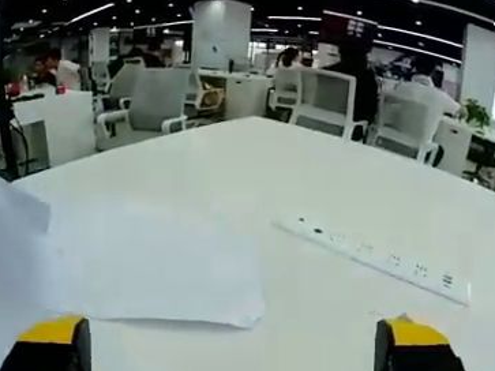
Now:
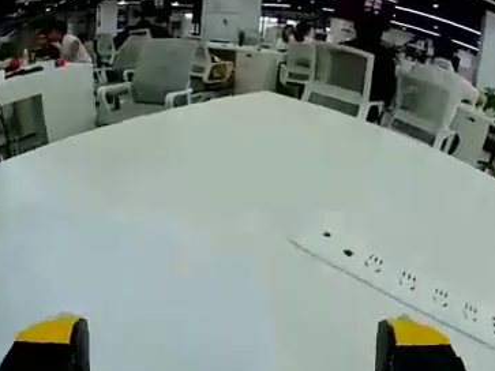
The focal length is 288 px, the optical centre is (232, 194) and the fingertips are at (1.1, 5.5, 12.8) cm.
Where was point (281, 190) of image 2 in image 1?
[271, 192]
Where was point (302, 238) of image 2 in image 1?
[289, 223]
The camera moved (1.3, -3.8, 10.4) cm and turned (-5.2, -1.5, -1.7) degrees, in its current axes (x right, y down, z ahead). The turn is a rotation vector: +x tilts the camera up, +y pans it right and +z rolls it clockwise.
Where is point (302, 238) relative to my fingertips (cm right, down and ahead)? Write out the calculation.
Match in image 1: (289, 223)
Lens distortion: small
Without the rotation = (289, 223) rotated by (5.2, 1.5, 1.7) degrees = (296, 199)
Disparity in y = 199 - 238 = -39 px
Pixels from centre = 199 - 194 = 5 px
Depth = (focal length * move down - pixels from centre * move ahead) / disparity = (288 * (-3.8) - 5 * 10.4) / (-39) = (-1094.4 - 52) / (-39) = -1146.4 / (-39) = 29.4 cm
Right of the camera ≈ 7.3 cm
Down from the camera ≈ 4.5 cm
From the fingertips = (right, down, depth) - fingertips = (7.3, 4.5, 29.4) - (1.1, 5.5, 12.8) = (6.2, -1.0, 16.6) cm
Between the fingers? no
